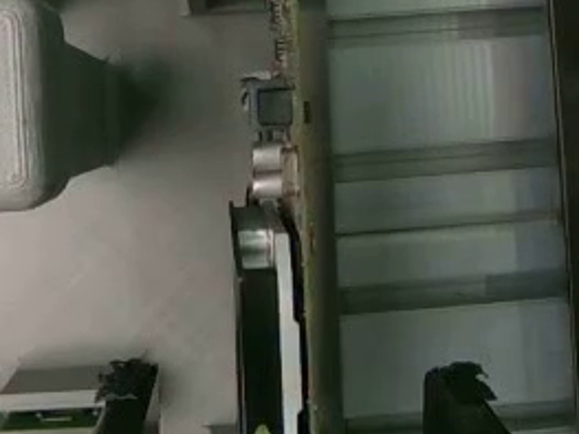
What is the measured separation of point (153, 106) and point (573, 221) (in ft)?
0.407

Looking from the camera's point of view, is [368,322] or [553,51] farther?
[368,322]

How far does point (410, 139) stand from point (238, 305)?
10.0 cm

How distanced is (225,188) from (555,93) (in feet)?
0.319

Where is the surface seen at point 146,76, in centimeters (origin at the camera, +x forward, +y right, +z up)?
(24.9, -4.2, 4.1)

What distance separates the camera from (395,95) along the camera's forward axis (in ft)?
0.845

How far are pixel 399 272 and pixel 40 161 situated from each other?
0.551ft

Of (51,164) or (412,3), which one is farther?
(412,3)

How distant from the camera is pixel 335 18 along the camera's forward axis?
10.00 inches

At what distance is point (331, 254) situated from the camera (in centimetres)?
26.2

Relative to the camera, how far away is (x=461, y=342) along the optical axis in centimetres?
26.8

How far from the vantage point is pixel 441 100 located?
25.8 centimetres

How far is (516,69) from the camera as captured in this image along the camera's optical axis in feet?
0.846

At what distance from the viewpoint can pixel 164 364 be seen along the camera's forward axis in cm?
25.8

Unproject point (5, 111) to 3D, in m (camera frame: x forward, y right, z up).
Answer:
(0.108, -0.036, 0.013)

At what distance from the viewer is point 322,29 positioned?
0.252m

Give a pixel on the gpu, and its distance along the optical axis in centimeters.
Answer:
[280,254], 18.0 centimeters

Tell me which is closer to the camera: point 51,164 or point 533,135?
point 51,164
